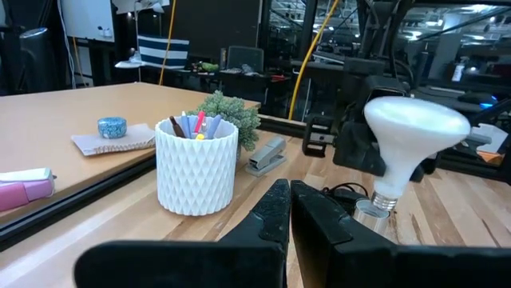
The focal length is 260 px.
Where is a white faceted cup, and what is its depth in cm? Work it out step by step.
Location: (196, 163)
Edge pixels: (157, 167), (235, 168)
Span in the image = √((235 - 157)² + (168 - 167)²) = 78 px
Physical span ≈ 11.0 cm
Depth = focal length · physical span / span in the image = 260 · 11.0 / 78 = 36.7 cm
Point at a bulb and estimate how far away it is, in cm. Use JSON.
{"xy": [417, 127], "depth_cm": 22.3}
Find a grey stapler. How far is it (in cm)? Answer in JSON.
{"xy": [265, 160], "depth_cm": 53.0}
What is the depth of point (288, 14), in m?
3.420
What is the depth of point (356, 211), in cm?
31.1
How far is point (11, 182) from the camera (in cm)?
36.5
